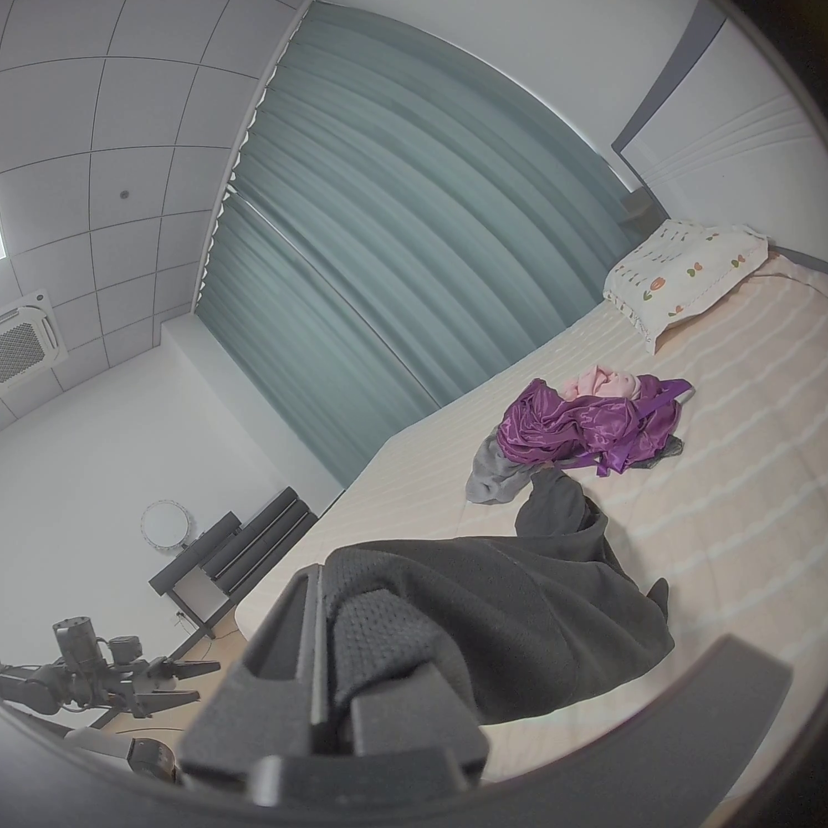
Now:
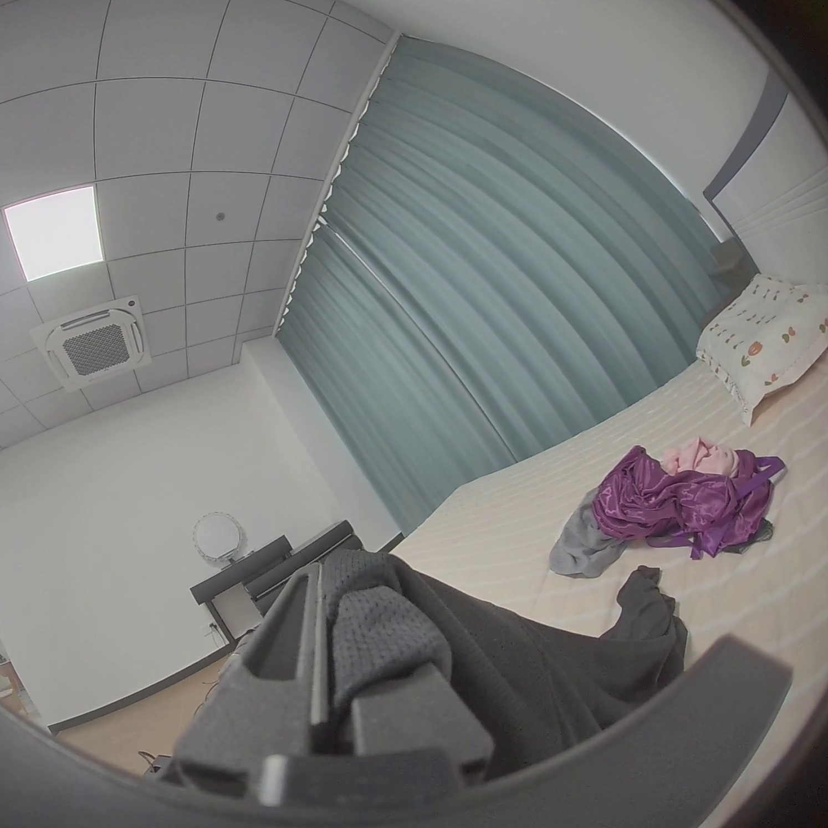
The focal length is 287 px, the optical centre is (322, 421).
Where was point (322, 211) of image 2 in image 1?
[231, 180]
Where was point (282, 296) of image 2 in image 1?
[197, 270]
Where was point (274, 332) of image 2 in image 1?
[192, 308]
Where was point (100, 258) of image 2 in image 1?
[3, 255]
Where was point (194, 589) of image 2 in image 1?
[153, 581]
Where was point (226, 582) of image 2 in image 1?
[183, 568]
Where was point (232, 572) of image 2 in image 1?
[186, 557]
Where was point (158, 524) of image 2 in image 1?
[104, 524]
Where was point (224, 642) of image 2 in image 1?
[195, 628]
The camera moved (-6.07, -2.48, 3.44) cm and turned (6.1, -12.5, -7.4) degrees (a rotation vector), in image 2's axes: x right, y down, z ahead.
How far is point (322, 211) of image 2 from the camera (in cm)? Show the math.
In image 1: (231, 180)
Lens distortion: too large to triangulate
Depth by eye ≈ 220.6 cm
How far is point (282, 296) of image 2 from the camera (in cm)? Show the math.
In image 1: (197, 270)
Lens distortion: too large to triangulate
Depth by eye ≈ 306.0 cm
